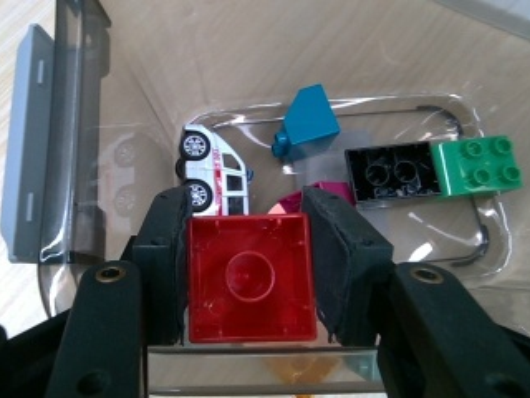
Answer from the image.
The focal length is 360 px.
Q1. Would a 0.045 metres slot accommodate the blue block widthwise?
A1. yes

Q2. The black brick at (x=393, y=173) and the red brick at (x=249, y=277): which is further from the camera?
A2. black brick

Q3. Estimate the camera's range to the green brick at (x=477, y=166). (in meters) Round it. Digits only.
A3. 0.20

